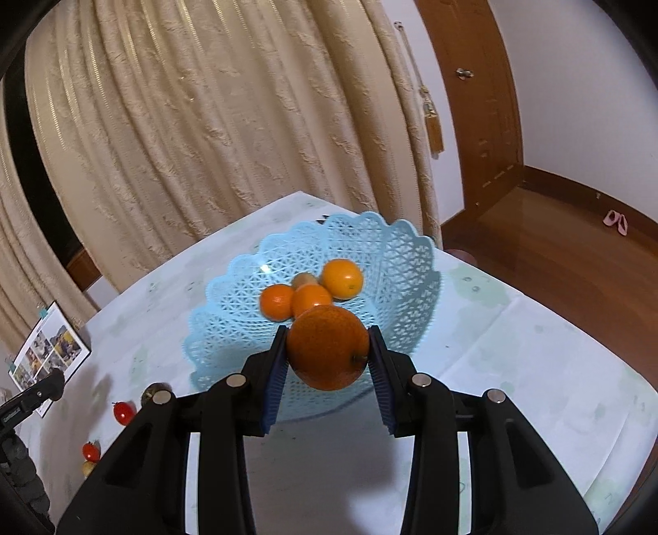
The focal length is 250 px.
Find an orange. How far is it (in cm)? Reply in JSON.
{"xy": [327, 342], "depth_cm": 10.0}
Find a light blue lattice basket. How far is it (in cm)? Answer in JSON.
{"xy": [398, 298], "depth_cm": 20.3}
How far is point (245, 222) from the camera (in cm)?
50.6
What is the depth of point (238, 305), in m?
0.250
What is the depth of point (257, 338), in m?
0.231
